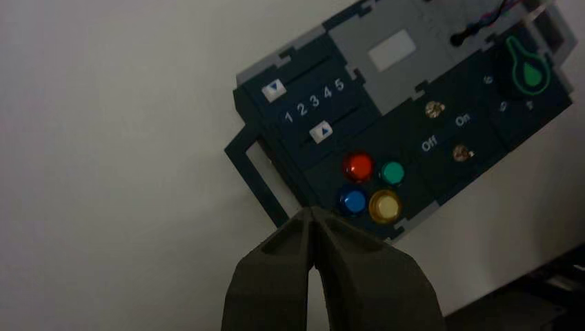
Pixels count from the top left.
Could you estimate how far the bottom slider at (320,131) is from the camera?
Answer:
27.1 cm.
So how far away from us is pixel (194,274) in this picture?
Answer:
34.4 cm.
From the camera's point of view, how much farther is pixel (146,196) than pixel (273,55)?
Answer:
5.8 cm.
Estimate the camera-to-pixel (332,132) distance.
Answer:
28.5 cm.
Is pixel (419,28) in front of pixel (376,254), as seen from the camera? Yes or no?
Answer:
No.
